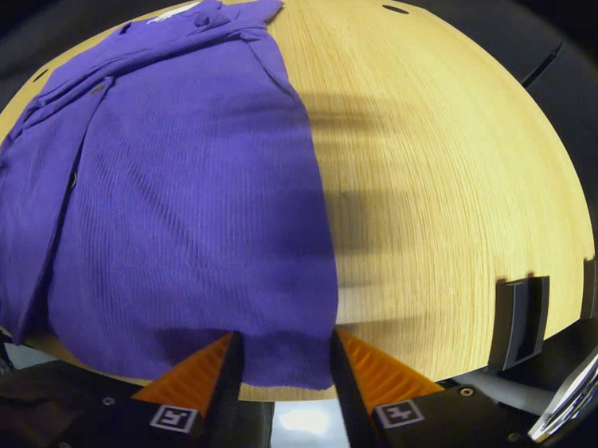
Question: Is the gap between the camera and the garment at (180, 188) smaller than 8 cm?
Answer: No.

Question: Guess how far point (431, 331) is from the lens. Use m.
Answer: I'd say 0.135 m.

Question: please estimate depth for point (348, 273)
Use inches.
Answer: I'd estimate 5.7 in.

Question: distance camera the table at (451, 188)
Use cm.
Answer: It's 16.1 cm away.

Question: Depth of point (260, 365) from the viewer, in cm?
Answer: About 12.8 cm from the camera.

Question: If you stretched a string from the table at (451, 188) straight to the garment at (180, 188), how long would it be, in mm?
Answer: Best guess: 184 mm.

